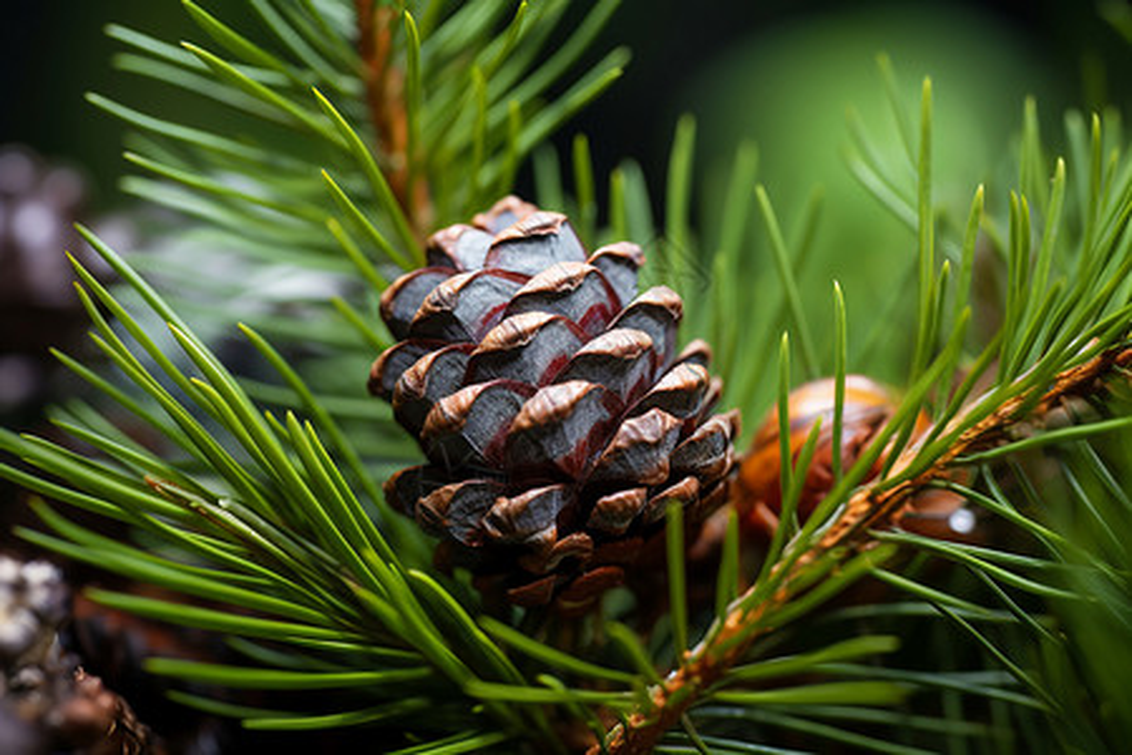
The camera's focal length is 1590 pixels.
How far back from the lens is the spot at 456,401? No need to be exact.
=> Maybe 21 cm.
The pine cone at 547,408 is how far from the spot at 486,426? No need to be exact.
=> They're about 1 cm apart.
Based on this photo, what's the distance between the spot at 542,348 and the spot at 529,426? No need to be exact.
=> It's about 1 cm.
